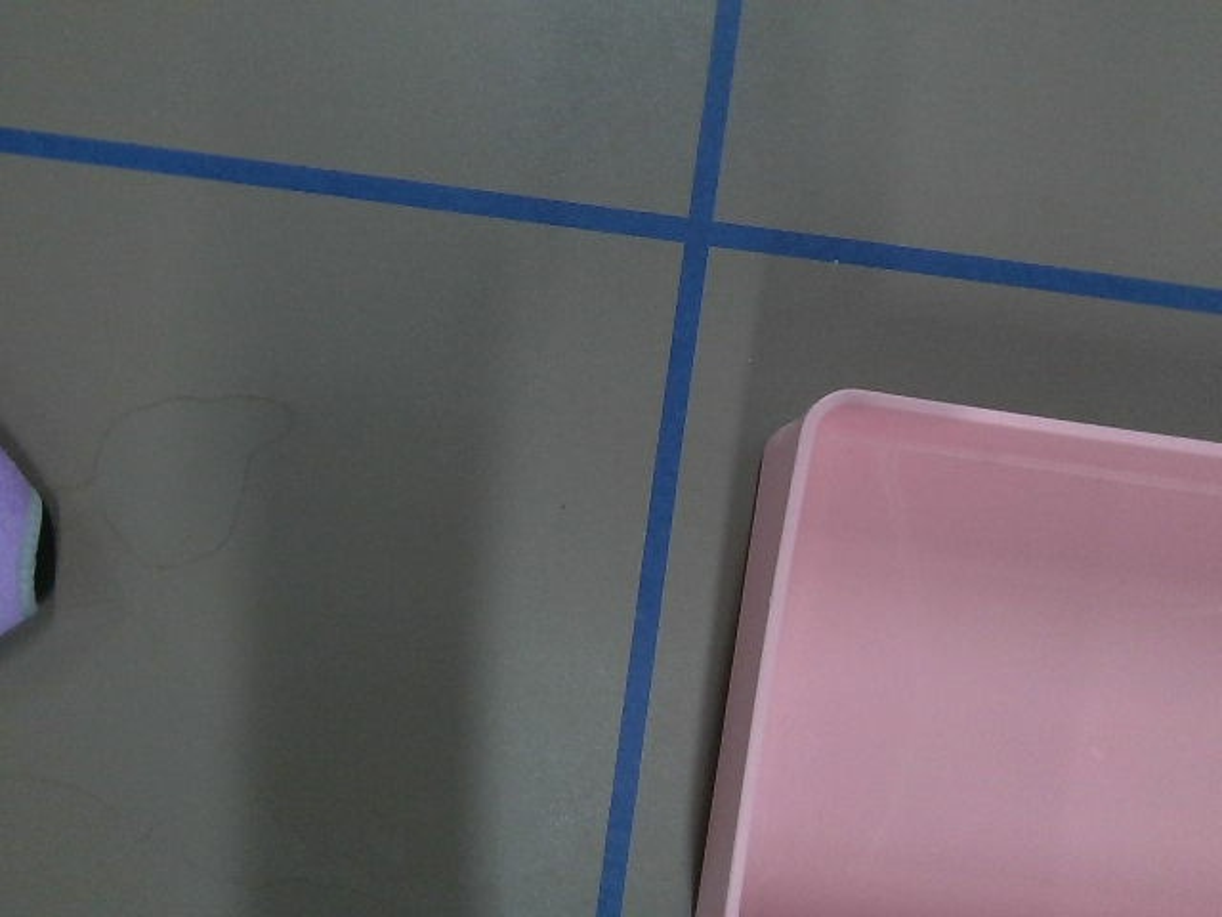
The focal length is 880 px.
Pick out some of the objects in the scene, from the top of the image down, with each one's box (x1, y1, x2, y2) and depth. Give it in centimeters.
1. pink plastic bin: [697, 392, 1222, 917], 35.9 cm
2. purple object: [0, 451, 44, 634], 34.0 cm

